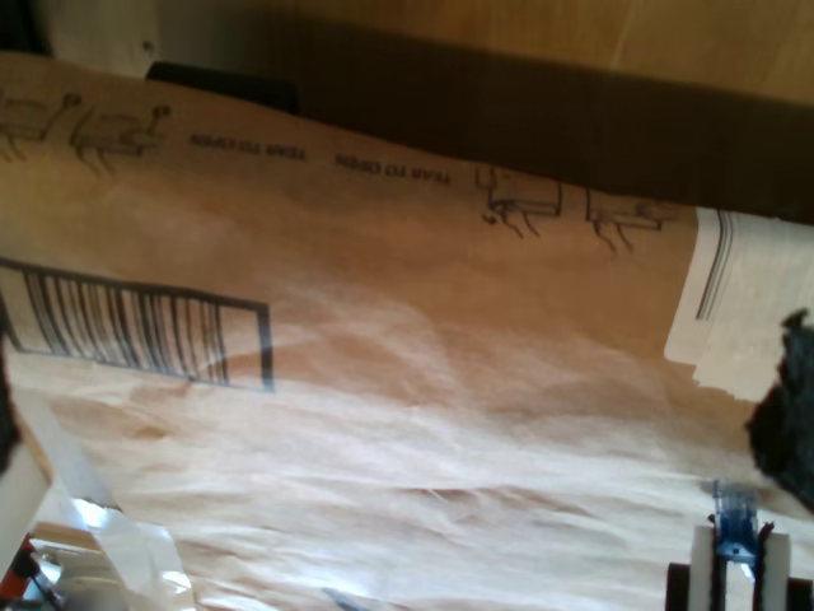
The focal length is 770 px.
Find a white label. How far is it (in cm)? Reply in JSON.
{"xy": [744, 318], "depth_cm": 17.9}
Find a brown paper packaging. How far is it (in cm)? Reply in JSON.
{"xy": [383, 383], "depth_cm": 20.4}
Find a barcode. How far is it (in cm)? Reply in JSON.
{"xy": [139, 332], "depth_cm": 20.3}
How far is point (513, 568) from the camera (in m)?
0.348
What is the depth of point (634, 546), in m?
0.313
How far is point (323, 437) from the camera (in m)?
0.238
